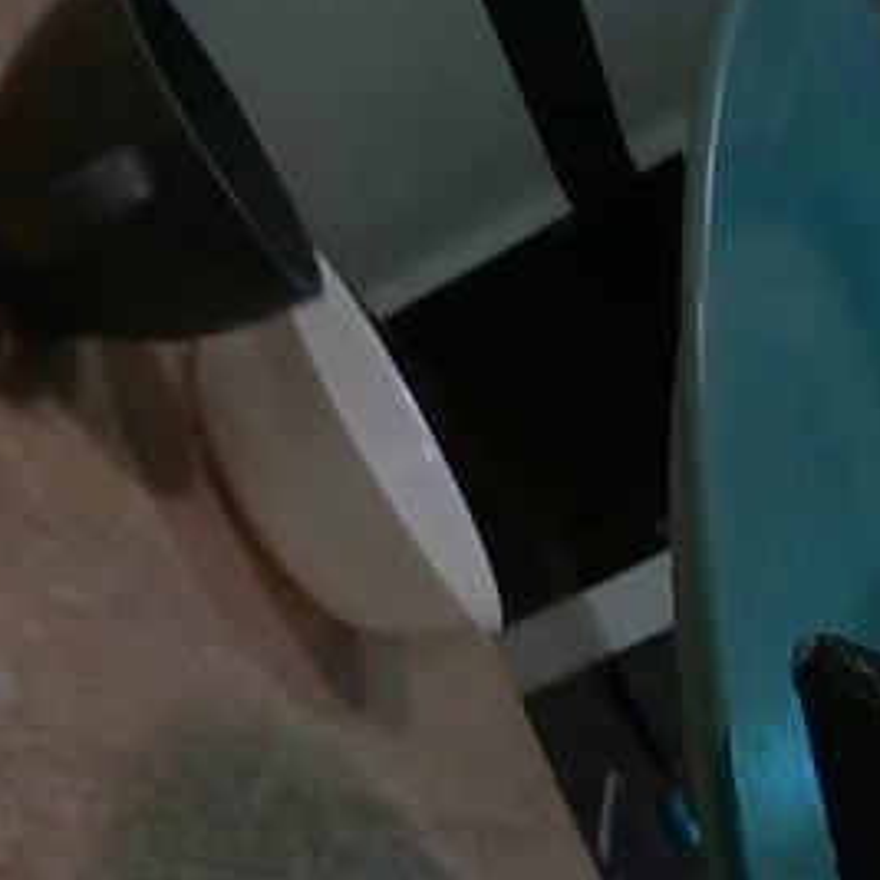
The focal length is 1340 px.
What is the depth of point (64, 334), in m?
0.334
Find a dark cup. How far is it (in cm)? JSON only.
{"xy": [123, 209], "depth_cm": 28.3}
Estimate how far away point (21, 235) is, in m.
0.285
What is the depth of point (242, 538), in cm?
40.6
